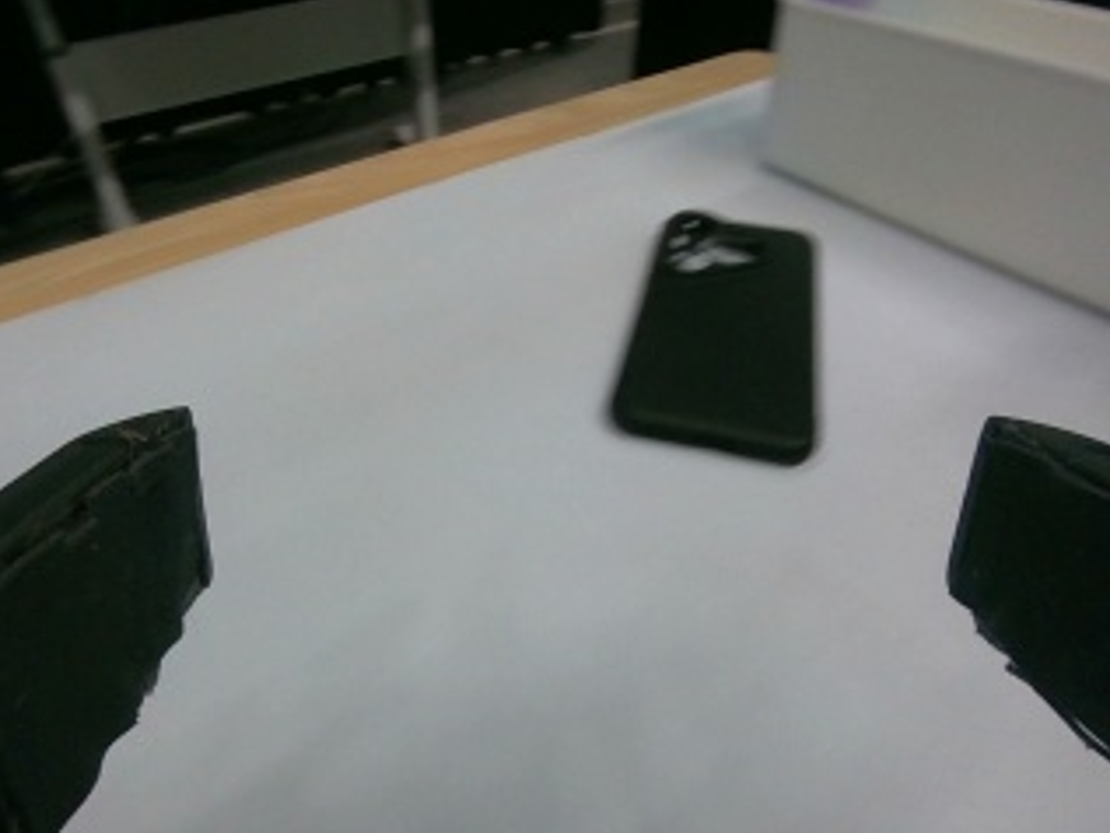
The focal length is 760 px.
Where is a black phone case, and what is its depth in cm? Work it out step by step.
Position in the image: (719, 337)
Edge pixels: (637, 317), (812, 352)
Apparent size = √((812 - 637)² + (352 - 317)²) = 178 px
True size ≈ 7.3 cm
Distance from the camera = focal length × true size / apparent size = 760 × 7.3 / 178 = 31.2 cm
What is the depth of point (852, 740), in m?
0.202
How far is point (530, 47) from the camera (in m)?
2.499
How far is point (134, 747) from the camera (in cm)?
20.2
